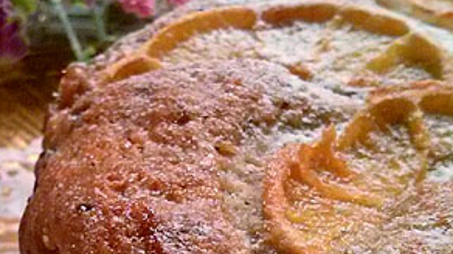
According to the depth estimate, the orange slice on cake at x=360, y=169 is 0.237 m from the camera.
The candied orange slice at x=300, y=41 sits 0.272 m from the camera.
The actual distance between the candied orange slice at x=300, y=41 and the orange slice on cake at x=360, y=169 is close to 0.044 m.
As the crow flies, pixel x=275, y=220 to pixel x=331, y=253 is 0.011 m.
